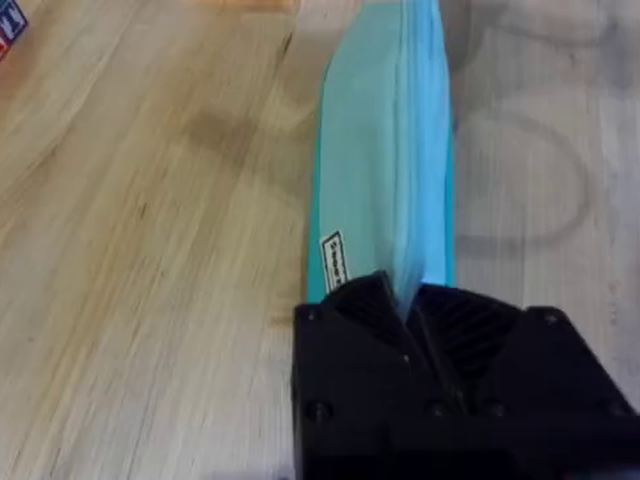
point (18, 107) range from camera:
35.5 centimetres
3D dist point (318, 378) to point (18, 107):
35.8 centimetres
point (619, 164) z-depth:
32.0 centimetres
